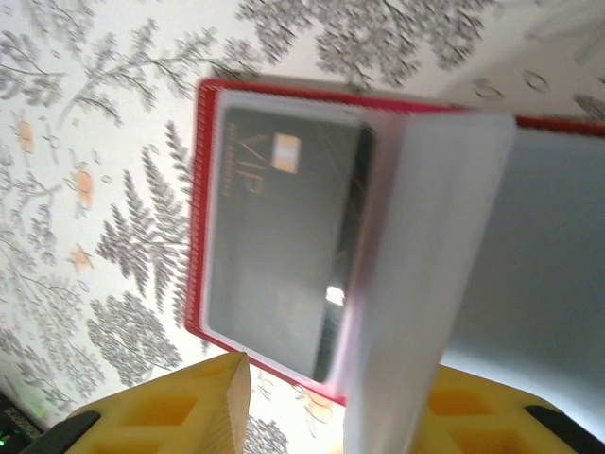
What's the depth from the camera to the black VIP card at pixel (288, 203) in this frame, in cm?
11.8 cm

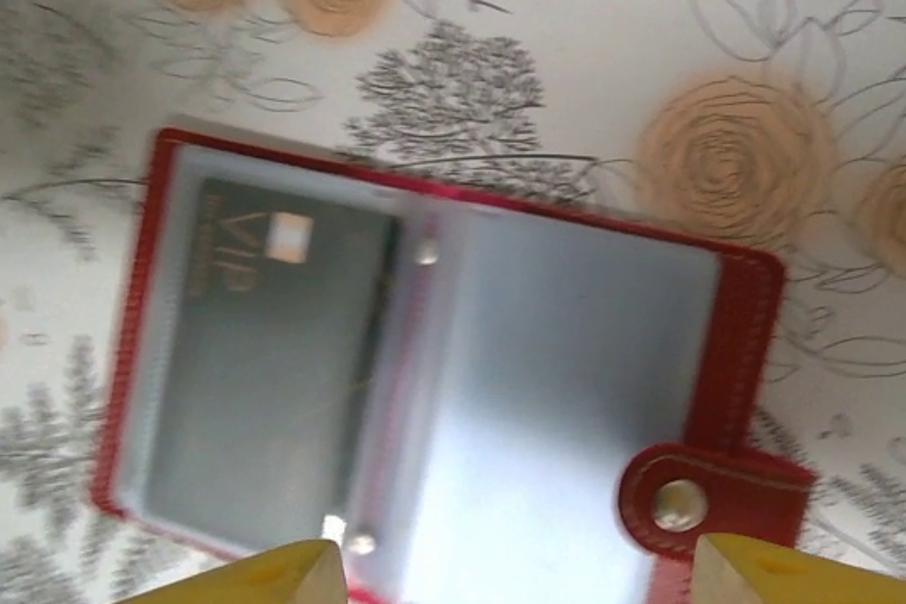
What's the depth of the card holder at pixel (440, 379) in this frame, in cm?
15.9 cm

